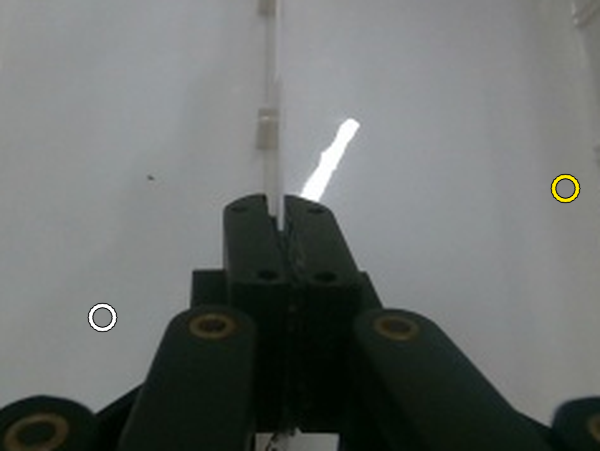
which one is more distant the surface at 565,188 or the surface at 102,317 surface at 565,188
